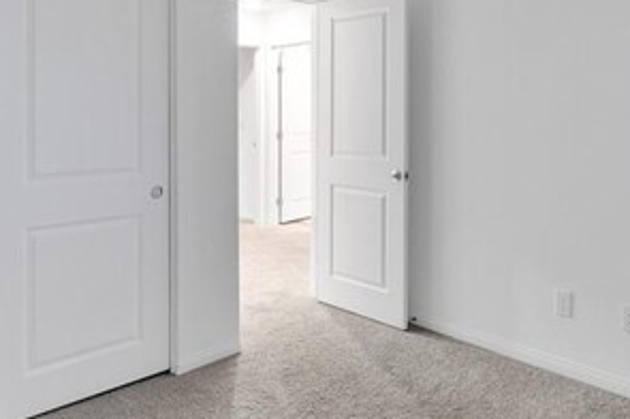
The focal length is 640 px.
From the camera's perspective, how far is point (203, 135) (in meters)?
3.27

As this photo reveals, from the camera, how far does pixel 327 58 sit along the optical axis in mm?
4119

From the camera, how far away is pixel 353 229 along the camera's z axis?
4.11 m

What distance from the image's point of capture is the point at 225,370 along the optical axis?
335cm

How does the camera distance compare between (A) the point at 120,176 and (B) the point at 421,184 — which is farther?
(B) the point at 421,184

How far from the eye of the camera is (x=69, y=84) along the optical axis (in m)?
2.84

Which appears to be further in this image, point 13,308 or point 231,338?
point 231,338

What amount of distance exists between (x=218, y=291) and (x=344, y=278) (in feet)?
3.43

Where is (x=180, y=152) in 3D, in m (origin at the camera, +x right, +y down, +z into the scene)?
(-0.65, -0.29, 3.20)

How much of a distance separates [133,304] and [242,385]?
2.10 feet

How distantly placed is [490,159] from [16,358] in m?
2.41

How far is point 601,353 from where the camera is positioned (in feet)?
9.98

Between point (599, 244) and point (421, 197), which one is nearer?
point (599, 244)

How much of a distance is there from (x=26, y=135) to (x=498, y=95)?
7.44ft

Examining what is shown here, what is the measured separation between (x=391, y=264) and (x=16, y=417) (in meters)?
2.03

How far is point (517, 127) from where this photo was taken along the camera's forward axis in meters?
3.25

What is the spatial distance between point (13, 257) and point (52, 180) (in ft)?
1.13

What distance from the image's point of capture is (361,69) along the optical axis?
3898mm

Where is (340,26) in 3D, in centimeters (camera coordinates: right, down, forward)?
(17, -118, 401)

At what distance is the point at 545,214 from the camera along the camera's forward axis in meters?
3.19

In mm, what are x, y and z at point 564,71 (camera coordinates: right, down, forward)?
(1233, -679, 3015)
